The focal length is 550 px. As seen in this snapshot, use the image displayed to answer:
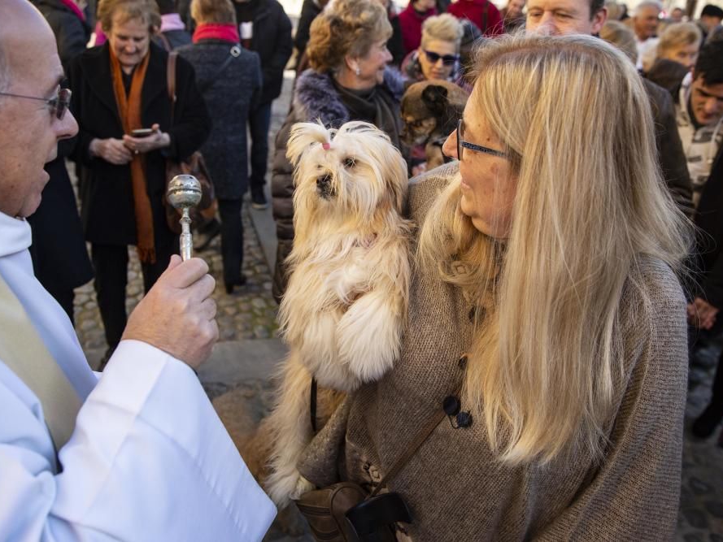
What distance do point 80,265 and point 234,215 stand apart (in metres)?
1.85

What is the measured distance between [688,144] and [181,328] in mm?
3716

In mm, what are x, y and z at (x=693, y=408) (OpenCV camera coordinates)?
(2336, 968, 3966)

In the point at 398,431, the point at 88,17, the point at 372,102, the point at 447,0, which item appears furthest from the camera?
the point at 447,0

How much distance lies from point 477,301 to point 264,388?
2.40 meters

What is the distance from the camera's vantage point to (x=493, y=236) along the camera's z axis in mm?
1463

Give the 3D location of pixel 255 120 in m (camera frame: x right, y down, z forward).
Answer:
(-1.12, -1.59, 5.81)

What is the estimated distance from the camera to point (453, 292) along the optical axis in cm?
157

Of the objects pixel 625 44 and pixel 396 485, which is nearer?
pixel 396 485

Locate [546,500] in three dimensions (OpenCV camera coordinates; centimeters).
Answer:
(49, 61, 149)

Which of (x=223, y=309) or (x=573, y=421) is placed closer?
(x=573, y=421)

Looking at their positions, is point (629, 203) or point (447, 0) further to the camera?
point (447, 0)

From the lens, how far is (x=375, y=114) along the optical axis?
3.08 m

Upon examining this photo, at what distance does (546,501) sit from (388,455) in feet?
1.46

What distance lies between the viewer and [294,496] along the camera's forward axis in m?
2.14

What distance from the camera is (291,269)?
2.02 meters

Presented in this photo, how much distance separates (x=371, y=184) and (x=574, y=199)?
2.23ft

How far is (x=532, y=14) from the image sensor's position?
106 inches

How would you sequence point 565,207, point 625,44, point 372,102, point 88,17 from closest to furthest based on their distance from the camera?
point 565,207 → point 372,102 → point 625,44 → point 88,17

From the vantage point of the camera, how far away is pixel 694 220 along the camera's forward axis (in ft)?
11.1

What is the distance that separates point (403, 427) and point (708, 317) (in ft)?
8.40

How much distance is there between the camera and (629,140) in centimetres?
130

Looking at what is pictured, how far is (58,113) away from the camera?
1.20m
